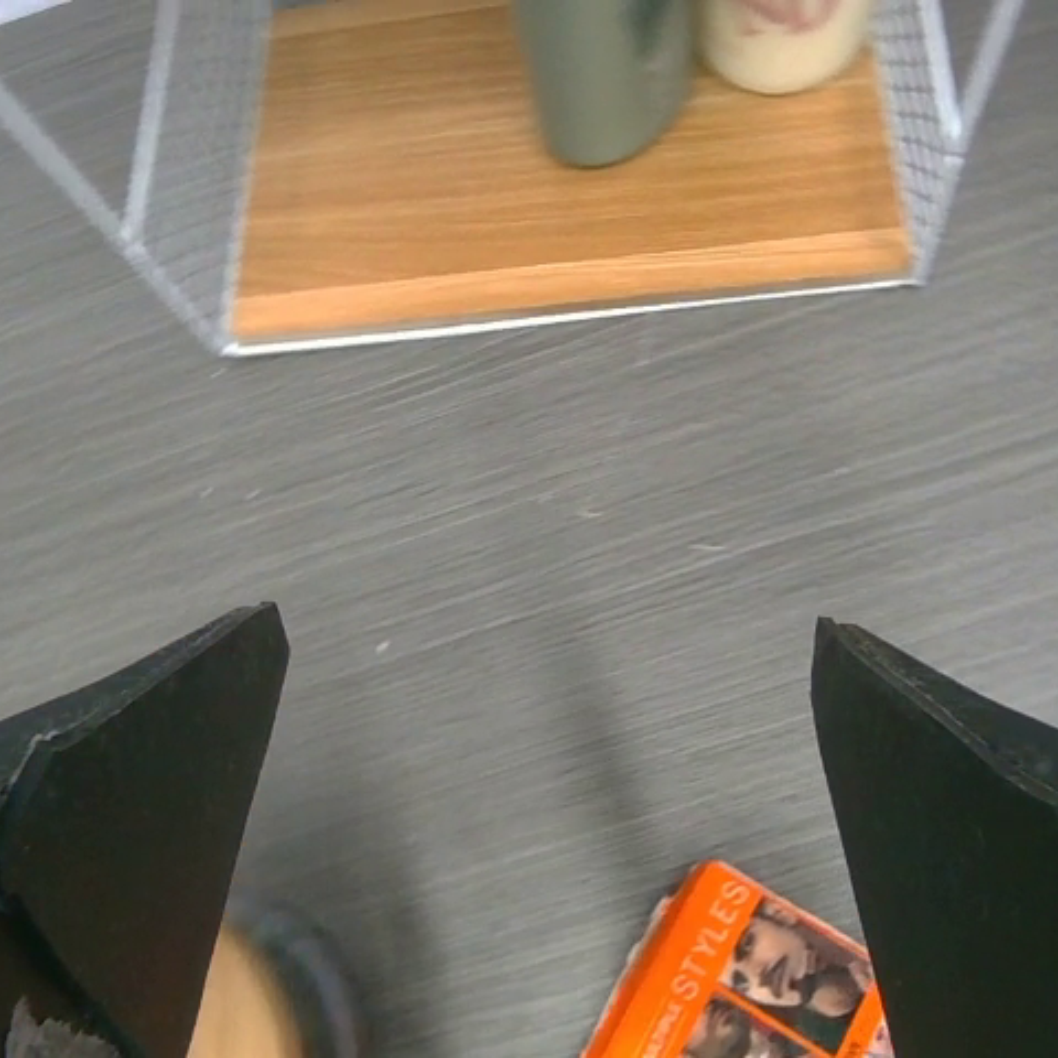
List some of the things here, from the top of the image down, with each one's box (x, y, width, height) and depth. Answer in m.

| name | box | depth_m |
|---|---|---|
| dark green cup | [514, 0, 180, 168] | 0.368 |
| orange box | [584, 862, 309, 196] | 0.294 |

